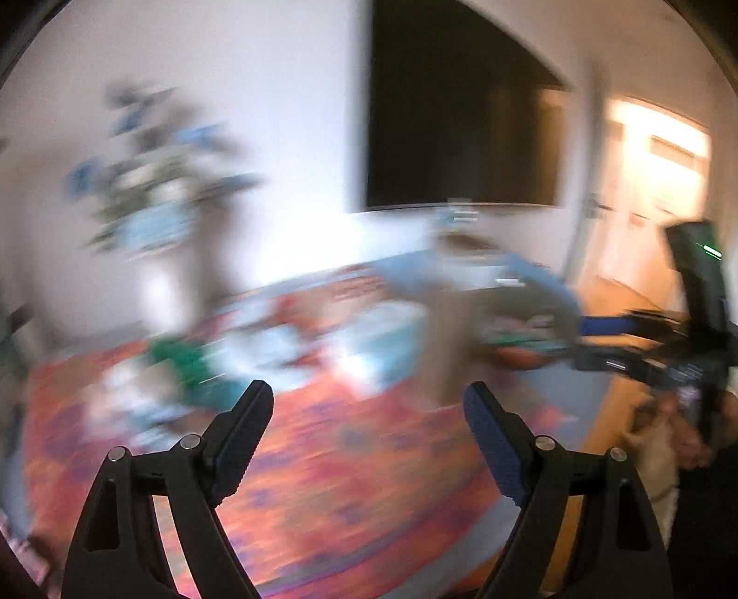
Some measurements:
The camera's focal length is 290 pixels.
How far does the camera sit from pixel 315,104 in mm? Depth: 436 mm.
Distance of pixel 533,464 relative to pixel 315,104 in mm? roughly 574 mm
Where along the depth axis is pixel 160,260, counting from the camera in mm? It's 313 mm away.
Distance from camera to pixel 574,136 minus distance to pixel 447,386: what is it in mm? Roughly 570 mm.
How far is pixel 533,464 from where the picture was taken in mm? Roughly 60 mm from the viewpoint.
